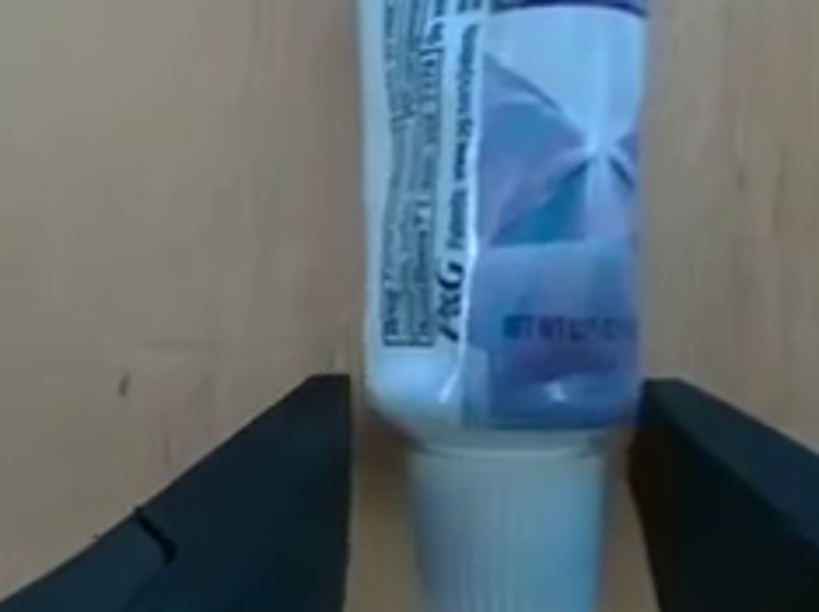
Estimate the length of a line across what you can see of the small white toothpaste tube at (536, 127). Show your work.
Real span ≈ 2.2 cm
Edge pixels: (362, 133), (638, 124)
Apparent span = sqrt((638 - 362)^2 + (133 - 124)^2) = 276 px
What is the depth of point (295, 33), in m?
0.106
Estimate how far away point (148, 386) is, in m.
0.106
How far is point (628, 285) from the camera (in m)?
0.080
